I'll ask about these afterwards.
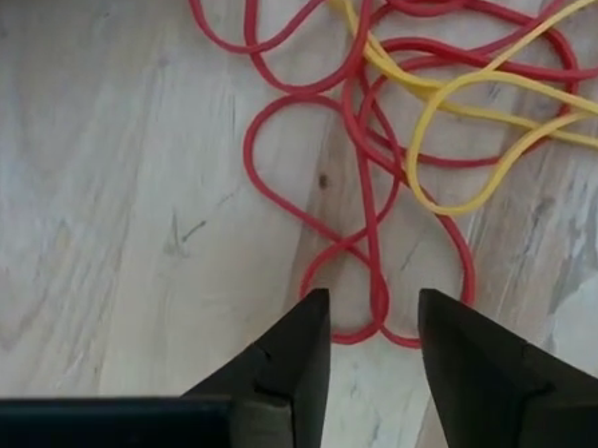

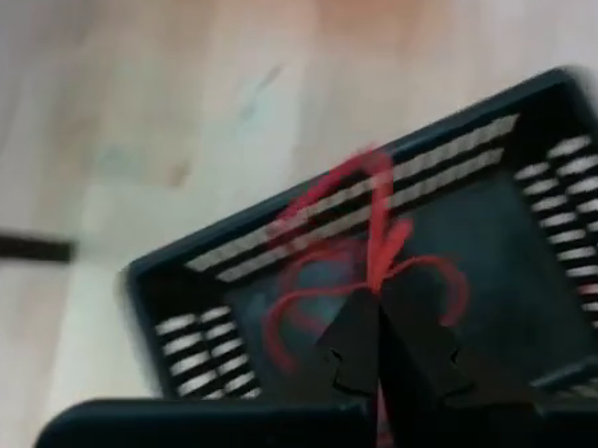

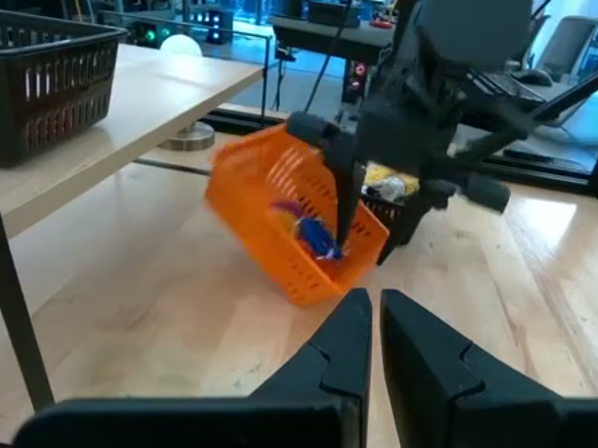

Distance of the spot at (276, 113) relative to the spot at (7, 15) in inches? 22.7 in
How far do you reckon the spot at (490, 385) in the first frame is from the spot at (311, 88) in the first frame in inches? 3.3 in
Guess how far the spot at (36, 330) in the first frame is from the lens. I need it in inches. 5.3 in
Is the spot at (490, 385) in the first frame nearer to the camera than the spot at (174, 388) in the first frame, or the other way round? the spot at (490, 385) in the first frame
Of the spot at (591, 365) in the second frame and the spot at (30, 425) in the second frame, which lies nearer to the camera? the spot at (591, 365) in the second frame
